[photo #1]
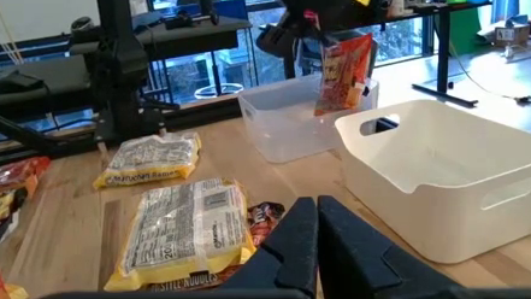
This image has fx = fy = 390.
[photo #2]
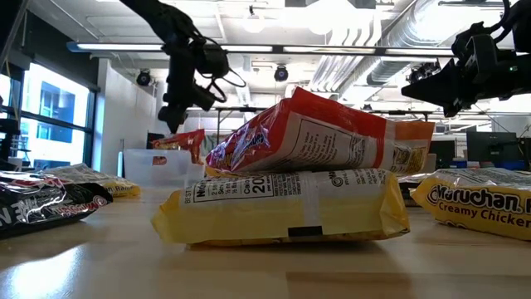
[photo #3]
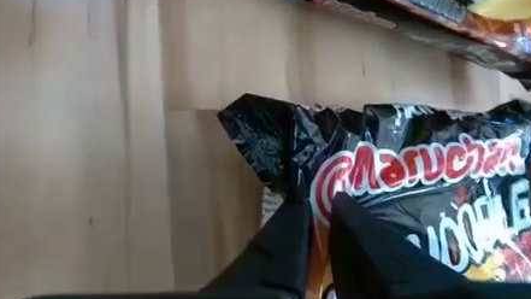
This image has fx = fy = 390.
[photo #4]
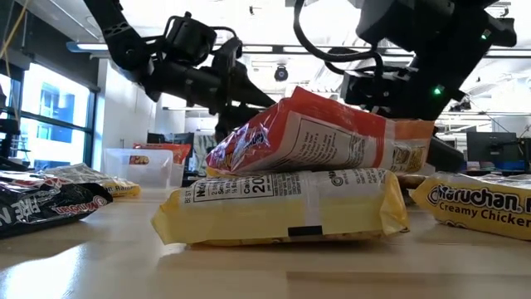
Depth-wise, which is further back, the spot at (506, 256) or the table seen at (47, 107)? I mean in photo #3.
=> spot at (506, 256)
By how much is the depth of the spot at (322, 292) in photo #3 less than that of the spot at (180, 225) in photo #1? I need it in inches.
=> 9.1
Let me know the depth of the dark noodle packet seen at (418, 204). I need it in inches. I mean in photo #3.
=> 4.7
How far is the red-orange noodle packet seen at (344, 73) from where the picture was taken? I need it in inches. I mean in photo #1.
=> 23.0
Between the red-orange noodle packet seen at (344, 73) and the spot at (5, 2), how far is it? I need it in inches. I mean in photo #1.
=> 106.6
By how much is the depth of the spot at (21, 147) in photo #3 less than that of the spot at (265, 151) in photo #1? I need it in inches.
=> 18.7
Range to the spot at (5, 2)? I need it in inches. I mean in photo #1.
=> 98.0
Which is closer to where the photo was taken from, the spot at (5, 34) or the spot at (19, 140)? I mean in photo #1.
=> spot at (19, 140)
